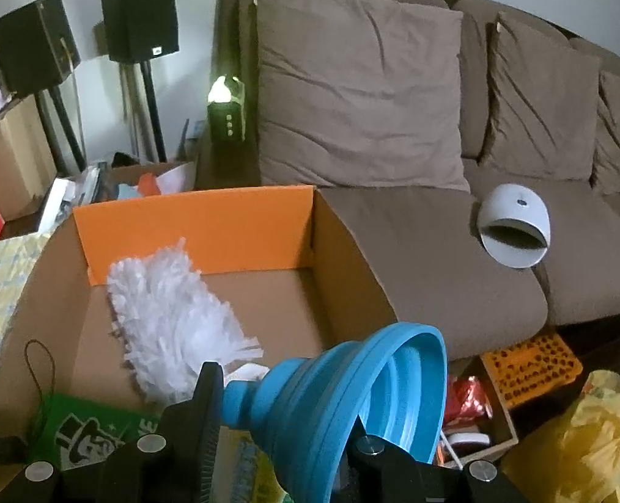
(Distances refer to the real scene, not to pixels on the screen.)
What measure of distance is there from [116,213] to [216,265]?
11.1cm

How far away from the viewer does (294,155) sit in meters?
0.797

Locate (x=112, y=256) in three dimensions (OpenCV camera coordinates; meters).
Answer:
(-0.190, 0.003, 0.328)

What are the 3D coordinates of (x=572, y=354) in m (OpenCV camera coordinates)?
(0.761, 0.273, 0.851)

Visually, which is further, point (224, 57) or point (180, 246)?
point (224, 57)

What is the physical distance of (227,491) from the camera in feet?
0.545

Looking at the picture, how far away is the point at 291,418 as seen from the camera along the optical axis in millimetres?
81

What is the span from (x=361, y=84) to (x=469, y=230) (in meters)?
0.401

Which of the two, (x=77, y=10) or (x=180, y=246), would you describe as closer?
(x=180, y=246)

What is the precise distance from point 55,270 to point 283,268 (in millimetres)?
222

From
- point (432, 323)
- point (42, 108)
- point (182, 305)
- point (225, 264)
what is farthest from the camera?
point (42, 108)

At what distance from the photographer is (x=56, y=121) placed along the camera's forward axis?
0.897 metres

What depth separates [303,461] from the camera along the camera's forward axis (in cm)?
7.0

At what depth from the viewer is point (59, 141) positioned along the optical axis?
0.949m

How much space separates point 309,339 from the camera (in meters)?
0.324

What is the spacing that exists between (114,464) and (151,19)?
95.0 centimetres

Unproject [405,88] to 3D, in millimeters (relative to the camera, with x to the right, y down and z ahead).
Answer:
(239, -390, 827)

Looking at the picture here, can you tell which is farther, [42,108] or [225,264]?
[42,108]

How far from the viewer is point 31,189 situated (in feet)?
2.349

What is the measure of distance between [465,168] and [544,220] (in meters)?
0.364

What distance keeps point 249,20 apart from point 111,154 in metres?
0.624

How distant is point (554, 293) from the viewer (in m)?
0.680

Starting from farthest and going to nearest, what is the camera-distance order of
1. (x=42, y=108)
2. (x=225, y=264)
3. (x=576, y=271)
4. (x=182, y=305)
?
(x=42, y=108) > (x=576, y=271) > (x=225, y=264) > (x=182, y=305)
